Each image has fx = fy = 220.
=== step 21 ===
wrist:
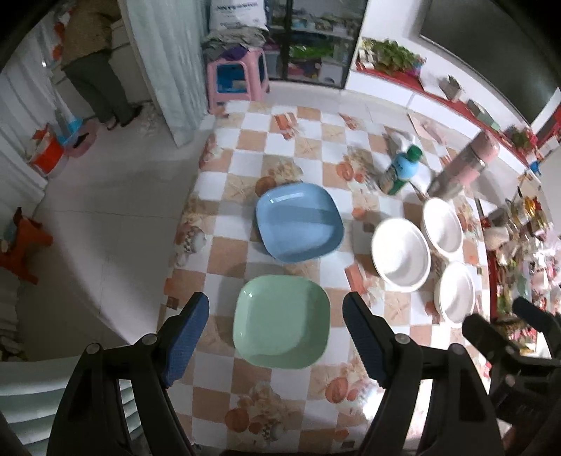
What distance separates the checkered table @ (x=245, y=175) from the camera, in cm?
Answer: 40.7 centimeters
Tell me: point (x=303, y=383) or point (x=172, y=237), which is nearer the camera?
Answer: point (x=303, y=383)
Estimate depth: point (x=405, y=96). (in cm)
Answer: 118.3 centimeters
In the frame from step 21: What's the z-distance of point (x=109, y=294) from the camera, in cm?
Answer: 81.9 centimeters
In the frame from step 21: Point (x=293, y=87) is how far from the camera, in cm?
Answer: 134.1 centimeters
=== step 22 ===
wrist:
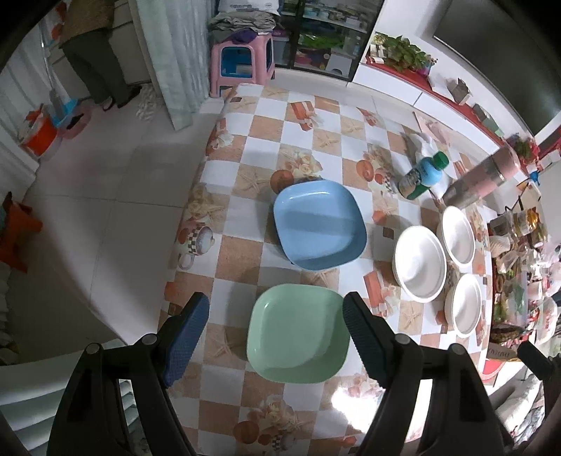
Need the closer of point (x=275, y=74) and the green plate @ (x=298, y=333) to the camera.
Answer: the green plate @ (x=298, y=333)
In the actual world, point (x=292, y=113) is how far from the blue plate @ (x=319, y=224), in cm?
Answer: 25.9 centimeters
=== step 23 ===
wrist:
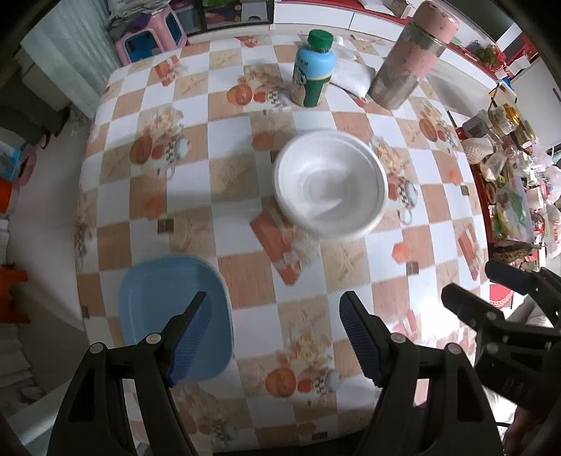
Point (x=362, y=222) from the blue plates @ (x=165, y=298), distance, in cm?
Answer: 24.8 centimeters
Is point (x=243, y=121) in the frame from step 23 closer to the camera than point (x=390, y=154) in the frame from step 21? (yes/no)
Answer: yes
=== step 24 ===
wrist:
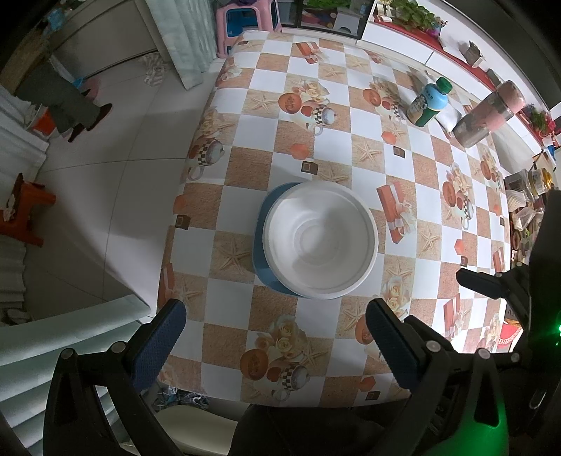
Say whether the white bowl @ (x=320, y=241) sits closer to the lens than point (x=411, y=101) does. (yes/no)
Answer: yes
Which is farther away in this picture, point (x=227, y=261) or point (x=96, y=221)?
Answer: point (x=96, y=221)
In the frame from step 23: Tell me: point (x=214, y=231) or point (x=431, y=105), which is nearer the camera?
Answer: point (x=214, y=231)
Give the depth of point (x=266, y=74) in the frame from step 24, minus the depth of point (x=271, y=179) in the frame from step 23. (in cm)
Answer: 5.9 centimeters
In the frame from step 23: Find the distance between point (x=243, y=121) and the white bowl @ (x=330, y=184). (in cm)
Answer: 15.4 centimeters
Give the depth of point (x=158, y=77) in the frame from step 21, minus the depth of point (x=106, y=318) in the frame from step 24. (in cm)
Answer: 11.1 centimeters
